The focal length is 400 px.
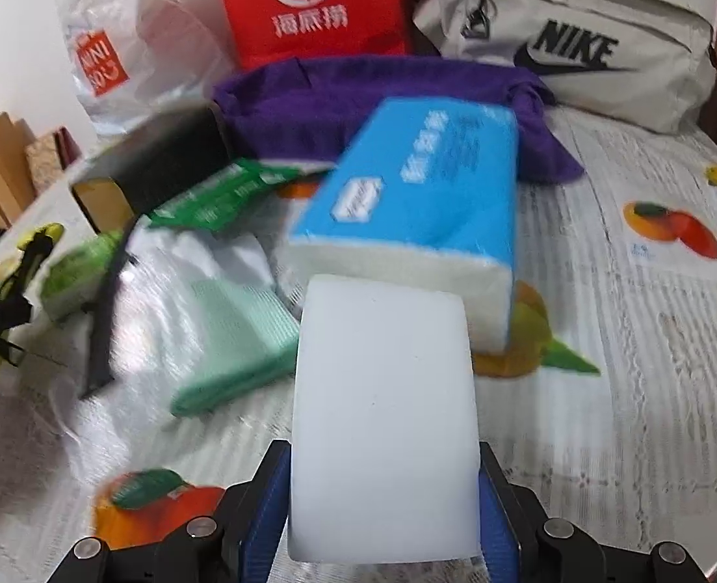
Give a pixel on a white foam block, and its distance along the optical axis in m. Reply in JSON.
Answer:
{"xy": [382, 420], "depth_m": 0.101}

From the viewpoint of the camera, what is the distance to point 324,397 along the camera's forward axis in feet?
0.344

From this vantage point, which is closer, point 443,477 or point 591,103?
point 443,477

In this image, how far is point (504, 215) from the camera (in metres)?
0.147

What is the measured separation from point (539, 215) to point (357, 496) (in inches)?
8.29

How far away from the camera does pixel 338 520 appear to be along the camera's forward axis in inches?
3.49

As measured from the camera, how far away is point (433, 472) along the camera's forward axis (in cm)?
9.5

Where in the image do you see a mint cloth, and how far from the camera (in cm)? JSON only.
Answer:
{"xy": [236, 342], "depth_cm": 17.4}

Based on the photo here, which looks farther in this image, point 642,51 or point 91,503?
point 642,51

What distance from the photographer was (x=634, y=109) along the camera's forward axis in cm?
33.7

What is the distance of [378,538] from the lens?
8.7 cm

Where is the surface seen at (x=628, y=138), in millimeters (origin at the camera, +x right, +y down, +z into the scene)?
(267, -167, 318)

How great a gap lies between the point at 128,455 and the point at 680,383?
0.867 ft

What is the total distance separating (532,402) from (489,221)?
75 millimetres

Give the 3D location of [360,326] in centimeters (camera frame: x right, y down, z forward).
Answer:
(0.1, 1.0, 11.7)

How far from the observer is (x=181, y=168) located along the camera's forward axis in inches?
11.16

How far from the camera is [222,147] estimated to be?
0.321 meters

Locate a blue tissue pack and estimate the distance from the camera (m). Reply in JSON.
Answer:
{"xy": [418, 192], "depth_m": 0.158}

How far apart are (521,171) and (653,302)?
0.424 feet

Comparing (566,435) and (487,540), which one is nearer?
(487,540)
